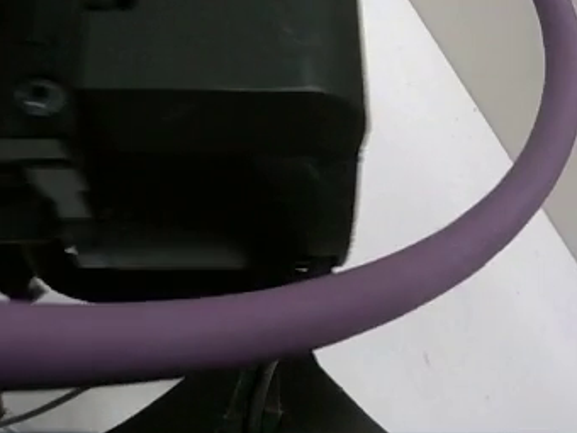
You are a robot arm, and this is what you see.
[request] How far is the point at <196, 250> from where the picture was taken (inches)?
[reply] 4.7 inches
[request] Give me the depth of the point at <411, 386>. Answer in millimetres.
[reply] 548 millimetres
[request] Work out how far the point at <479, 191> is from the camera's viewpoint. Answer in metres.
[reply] 0.669 metres
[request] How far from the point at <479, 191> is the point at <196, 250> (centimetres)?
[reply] 58.7 centimetres
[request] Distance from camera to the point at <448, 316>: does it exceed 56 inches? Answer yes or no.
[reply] no
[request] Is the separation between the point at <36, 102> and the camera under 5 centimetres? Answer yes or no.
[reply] no
